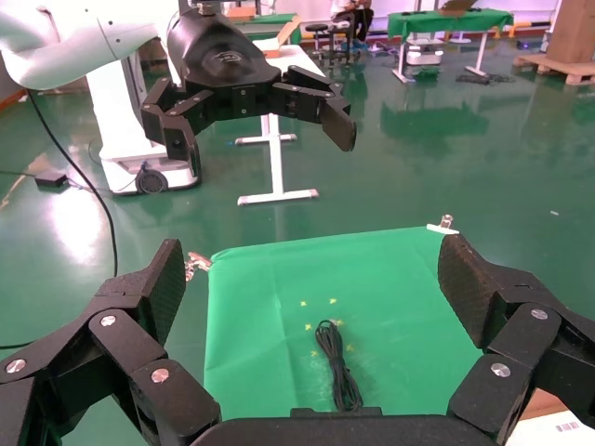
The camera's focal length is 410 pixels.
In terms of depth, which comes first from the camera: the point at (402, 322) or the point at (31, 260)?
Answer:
The point at (402, 322)
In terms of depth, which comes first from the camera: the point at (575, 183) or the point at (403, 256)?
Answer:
The point at (403, 256)
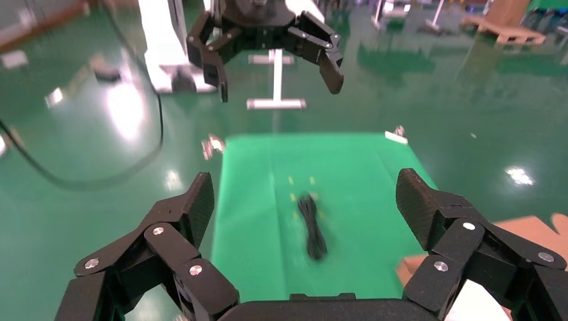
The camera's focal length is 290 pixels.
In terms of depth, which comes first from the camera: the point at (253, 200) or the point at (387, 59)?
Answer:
The point at (253, 200)
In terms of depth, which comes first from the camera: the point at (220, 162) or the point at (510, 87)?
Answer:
The point at (220, 162)
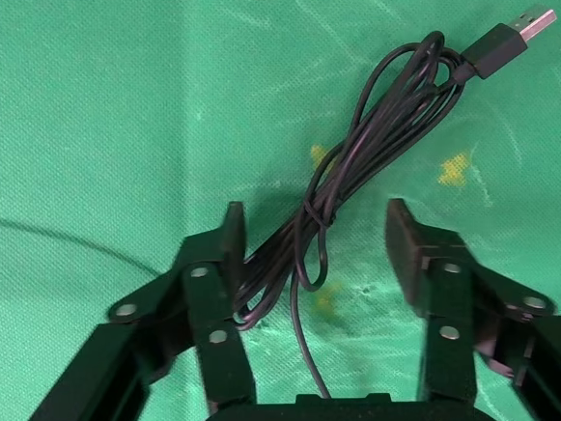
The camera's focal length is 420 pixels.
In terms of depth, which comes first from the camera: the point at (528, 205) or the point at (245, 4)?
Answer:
The point at (245, 4)
